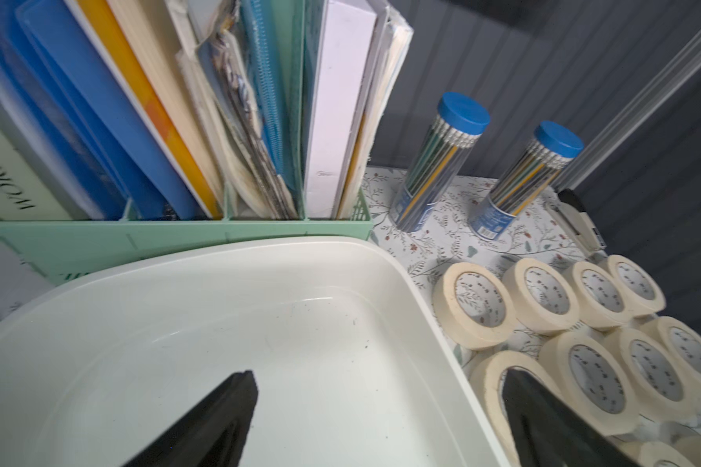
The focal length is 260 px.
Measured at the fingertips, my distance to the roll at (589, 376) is 442 millimeters.
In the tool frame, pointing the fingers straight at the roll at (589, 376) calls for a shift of 308 millimeters to the right and 254 millimeters down.
